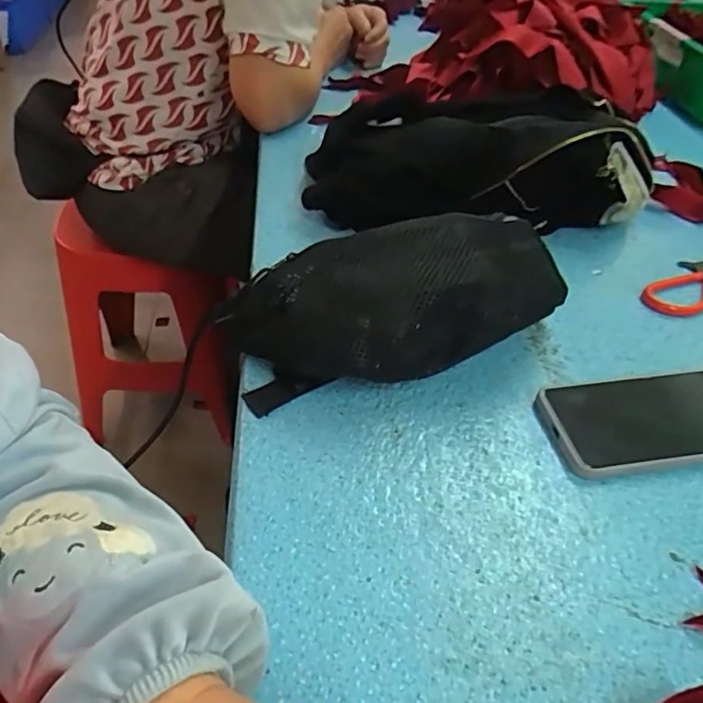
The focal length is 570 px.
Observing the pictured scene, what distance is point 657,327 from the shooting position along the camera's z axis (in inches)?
19.65

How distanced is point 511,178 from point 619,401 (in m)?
0.244

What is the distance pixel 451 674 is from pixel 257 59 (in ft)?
2.087

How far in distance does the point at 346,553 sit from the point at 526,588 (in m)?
0.105

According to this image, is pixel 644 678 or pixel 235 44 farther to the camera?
pixel 235 44

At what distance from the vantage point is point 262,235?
0.565m

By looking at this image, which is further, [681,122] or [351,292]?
[681,122]

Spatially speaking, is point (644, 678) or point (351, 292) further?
point (351, 292)

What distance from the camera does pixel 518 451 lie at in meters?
0.393

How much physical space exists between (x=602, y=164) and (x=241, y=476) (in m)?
0.436

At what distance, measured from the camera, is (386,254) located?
1.337 ft

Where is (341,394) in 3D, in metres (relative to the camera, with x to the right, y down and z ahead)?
(-0.008, 0.032, 0.420)

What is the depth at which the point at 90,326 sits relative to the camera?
0.990m

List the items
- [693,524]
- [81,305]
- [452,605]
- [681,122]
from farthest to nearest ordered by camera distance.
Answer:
[81,305] → [681,122] → [693,524] → [452,605]

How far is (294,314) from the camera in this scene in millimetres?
403

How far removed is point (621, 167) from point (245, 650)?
54.1 centimetres

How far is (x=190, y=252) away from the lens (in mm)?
826

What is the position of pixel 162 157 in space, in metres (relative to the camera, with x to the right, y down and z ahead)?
(-0.269, -0.275, 0.811)

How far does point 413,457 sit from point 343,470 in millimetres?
50

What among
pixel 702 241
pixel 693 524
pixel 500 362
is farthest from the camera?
pixel 702 241

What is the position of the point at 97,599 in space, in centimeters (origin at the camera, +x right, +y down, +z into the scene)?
(-10.0, 9.8, 21.6)

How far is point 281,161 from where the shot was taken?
0.688 m

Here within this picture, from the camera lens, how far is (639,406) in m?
0.414
